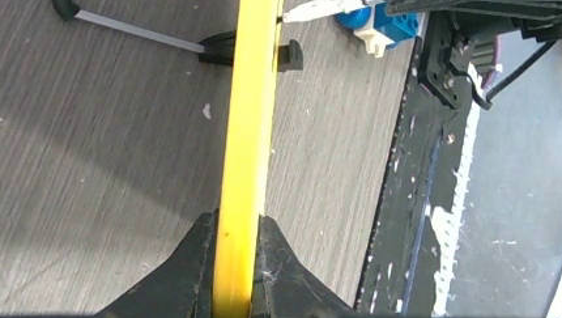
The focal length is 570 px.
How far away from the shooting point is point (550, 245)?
749 millimetres

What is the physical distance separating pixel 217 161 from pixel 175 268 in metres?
0.265

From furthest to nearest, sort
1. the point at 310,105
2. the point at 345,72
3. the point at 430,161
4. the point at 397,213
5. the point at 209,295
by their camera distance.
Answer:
the point at 430,161
the point at 397,213
the point at 345,72
the point at 310,105
the point at 209,295

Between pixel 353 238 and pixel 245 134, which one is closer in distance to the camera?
pixel 245 134

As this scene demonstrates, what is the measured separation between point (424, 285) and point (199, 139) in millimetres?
281

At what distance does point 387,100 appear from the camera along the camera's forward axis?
51.0 centimetres

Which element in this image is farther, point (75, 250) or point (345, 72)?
point (345, 72)

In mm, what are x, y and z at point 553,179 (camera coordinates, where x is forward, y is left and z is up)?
(769, -358, -27)

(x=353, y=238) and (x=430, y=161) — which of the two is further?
(x=430, y=161)

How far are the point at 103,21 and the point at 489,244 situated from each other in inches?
19.00

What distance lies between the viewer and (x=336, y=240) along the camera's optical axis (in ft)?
1.467

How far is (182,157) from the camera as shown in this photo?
1.136ft

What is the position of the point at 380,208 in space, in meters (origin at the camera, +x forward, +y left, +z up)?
(0.490, -0.084, -0.042)

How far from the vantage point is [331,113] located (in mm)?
453

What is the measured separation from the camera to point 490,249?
0.629 metres

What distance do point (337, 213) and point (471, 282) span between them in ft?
0.729

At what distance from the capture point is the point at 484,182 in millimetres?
627

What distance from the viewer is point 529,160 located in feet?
2.357

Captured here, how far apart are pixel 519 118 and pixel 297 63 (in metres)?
0.419

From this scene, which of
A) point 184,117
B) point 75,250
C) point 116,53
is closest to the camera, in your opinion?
point 75,250

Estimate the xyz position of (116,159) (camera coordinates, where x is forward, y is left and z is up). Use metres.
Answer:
(0.313, 0.093, 0.000)

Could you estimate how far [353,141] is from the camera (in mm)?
471

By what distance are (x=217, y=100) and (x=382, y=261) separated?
0.701 feet
